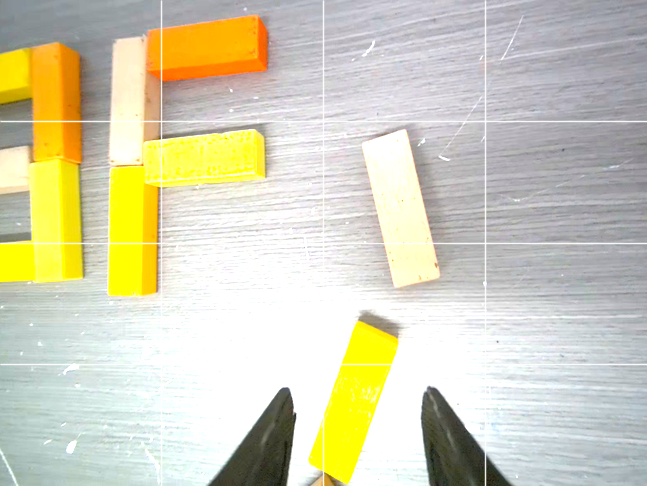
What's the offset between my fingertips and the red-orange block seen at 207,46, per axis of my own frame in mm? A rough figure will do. 117 mm to the left, 120 mm up and 174 mm forward, gripper frame.
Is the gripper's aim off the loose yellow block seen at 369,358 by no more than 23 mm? No
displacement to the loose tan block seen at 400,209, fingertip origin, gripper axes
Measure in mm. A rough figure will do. It's 21 mm to the right, 30 mm up and 100 mm forward.
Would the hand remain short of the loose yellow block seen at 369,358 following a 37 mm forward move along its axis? Yes
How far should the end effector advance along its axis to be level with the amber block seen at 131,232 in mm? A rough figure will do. About 125 mm along the axis.
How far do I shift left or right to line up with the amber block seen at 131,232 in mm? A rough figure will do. Maybe 179 mm to the left.
